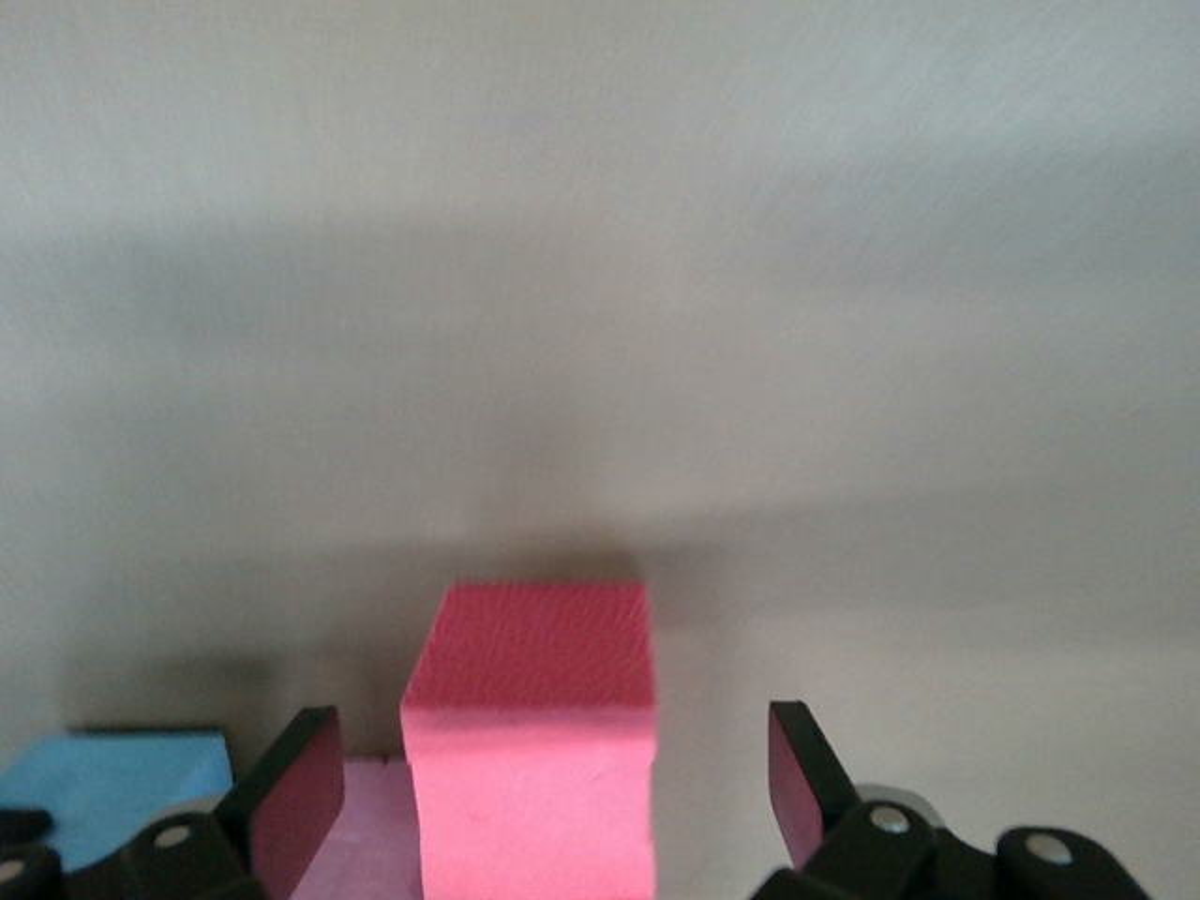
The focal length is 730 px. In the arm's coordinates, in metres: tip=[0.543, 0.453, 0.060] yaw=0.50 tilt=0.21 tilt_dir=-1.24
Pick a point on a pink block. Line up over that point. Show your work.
Pink block: at (531, 704)
Where the gripper would land: (556, 717)
Gap right in the picture ≈ -0.006 m
Gap up in the picture ≈ 0.006 m
Picture right, in the arm's axes = (cos(yaw), sin(yaw)) = (cos(0.50), sin(0.50)) = (0.878, 0.479)
Picture up, in the arm's axes = (-sin(yaw), cos(yaw)) = (-0.479, 0.878)
Move = gap right × picture right + gap up × picture up = -0.006 × (0.878, 0.479) + 0.006 × (-0.479, 0.878) = (-0.008, 0.002) m
New position = tip + move = (0.543, 0.453) + (-0.008, 0.002) = (0.535, 0.455) m
Length of the move = √((-0.008)² + 0.002²) = 0.008 m
Lined up before moving (within 0.02 m)? 0.008 < 0.02, so yes
